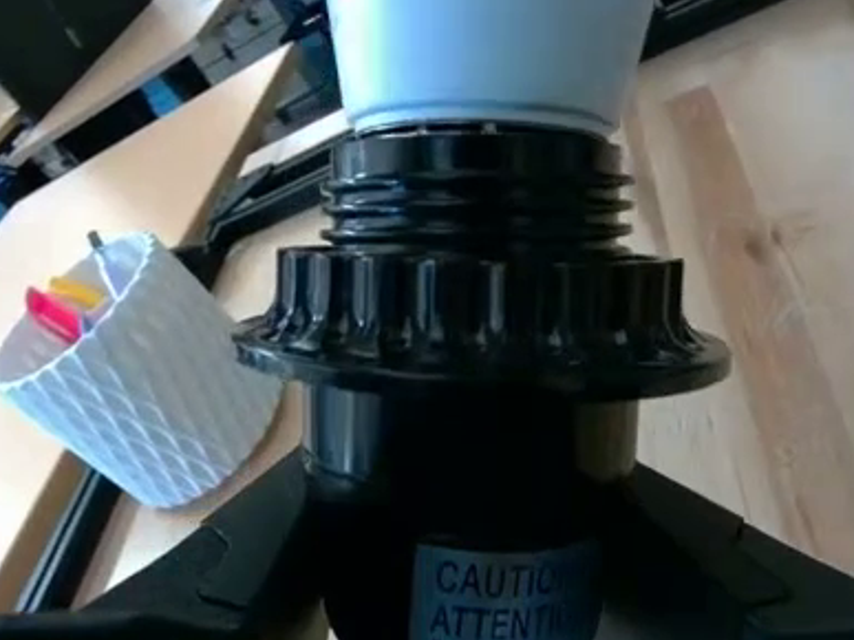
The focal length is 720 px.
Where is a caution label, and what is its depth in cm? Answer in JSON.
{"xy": [506, 605], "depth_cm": 7.8}
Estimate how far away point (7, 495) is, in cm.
60.3
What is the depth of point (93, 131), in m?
2.22
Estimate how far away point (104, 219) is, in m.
1.03
